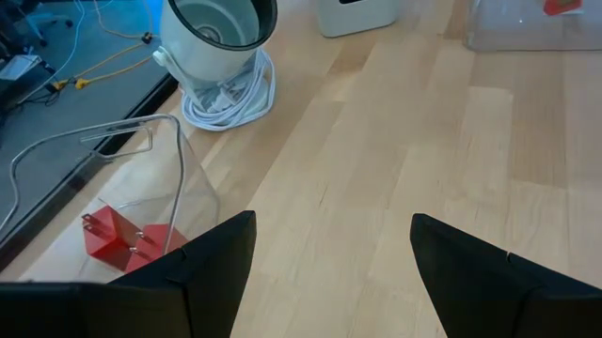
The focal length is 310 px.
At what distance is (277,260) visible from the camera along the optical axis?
0.282 m

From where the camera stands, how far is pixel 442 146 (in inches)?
12.65

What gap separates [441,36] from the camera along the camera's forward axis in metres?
0.441

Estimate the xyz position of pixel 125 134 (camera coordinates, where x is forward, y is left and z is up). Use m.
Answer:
(0.438, 0.258, 0.055)

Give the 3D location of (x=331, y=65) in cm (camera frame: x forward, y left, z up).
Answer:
(45.3, -4.1, 16.0)

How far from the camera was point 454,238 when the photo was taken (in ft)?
0.273

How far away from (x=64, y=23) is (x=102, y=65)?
148.4 centimetres

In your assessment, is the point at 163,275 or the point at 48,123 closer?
the point at 163,275

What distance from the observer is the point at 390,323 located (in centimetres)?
23.1

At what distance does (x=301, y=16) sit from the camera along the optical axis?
0.568 metres

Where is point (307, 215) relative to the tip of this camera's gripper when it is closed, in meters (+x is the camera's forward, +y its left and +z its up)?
(0.195, 0.007, -0.024)

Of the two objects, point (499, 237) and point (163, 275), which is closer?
point (163, 275)

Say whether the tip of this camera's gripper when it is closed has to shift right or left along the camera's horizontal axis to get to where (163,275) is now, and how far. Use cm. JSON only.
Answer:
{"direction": "left", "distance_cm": 3.9}

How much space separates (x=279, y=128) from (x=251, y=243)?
300 millimetres

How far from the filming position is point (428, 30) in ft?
1.502

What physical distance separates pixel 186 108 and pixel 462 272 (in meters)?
0.401

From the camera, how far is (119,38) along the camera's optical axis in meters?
2.874

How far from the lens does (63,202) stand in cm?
38.4

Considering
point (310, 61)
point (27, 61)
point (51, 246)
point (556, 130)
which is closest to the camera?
point (556, 130)

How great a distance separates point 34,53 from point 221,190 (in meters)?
3.684

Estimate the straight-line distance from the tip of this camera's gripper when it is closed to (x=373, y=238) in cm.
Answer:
17.9

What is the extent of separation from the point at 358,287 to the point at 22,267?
0.372m

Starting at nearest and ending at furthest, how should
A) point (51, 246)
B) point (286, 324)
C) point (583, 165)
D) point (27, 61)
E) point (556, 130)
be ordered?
point (286, 324)
point (583, 165)
point (556, 130)
point (51, 246)
point (27, 61)

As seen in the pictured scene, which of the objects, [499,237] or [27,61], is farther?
[27,61]

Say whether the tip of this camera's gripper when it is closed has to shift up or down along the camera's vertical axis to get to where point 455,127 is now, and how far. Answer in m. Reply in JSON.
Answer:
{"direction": "up", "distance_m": 0.069}

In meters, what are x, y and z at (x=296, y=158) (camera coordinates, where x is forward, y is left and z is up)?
(0.353, 0.008, 0.016)

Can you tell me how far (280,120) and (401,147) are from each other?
15.8 centimetres
